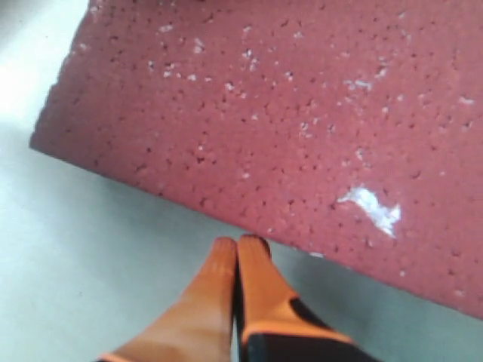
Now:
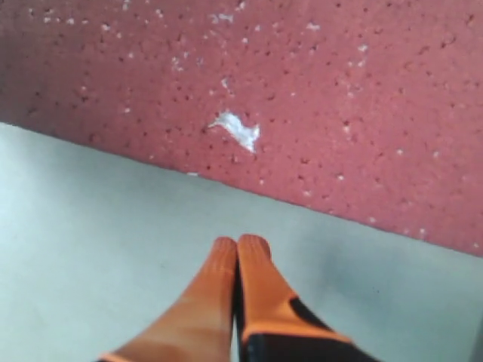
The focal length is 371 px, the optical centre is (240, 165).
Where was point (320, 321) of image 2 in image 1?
on the gripper
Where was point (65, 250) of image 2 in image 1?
[138, 317]
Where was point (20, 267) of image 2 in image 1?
[86, 332]
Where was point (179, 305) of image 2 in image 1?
on the gripper
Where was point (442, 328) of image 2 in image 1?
out of view
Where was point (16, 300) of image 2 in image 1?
out of view
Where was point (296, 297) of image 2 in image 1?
on the gripper
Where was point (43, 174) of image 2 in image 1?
[123, 229]
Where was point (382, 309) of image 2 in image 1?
out of view
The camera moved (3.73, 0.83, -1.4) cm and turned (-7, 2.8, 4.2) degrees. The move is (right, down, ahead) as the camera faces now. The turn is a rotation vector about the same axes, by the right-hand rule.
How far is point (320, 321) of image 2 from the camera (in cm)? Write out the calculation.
Same point in image 1: it moves with the camera, so can't triangulate
Depth: about 7.3 cm
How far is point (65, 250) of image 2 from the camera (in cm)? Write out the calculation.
Same point in image 1: (138, 317)
Lens distortion: small
With the camera's turn undone = (138, 317) rotated by (7, -2.8, -4.2) degrees = (133, 275)
Shift in x = 133 - 65 = 68 px
Pixels from centre = 133 - 240 = -107 px
Depth = (focal length * move right - pixels from centre * move ahead) / shift = (371 * 3.73 - (-107) * (-1.4)) / 68 = (1383.83 - 149.8) / 68 = 1234.03 / 68 = 18.1 cm
